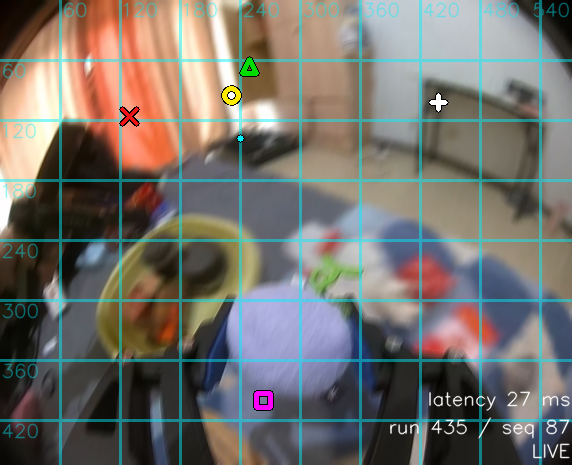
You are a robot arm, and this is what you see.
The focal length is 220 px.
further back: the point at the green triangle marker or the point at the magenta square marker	The point at the green triangle marker.
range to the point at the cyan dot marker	5.8 ft.
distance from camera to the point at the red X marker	3.6 ft.
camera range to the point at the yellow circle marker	5.1 ft.
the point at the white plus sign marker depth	3.4 ft.
